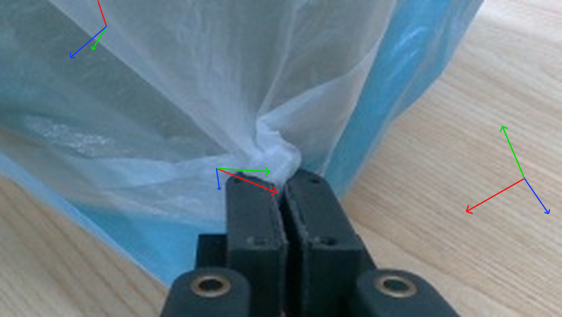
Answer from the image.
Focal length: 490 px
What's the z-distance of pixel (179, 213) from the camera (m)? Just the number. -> 0.139
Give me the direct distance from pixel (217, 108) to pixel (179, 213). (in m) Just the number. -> 0.038
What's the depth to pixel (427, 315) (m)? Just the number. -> 0.066
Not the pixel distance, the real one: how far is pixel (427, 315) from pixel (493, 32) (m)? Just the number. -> 0.182
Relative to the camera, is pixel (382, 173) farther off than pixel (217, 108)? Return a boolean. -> true
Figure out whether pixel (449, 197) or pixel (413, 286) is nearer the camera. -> pixel (413, 286)
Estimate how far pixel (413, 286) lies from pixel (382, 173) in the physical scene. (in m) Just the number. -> 0.096
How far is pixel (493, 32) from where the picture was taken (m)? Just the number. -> 0.216
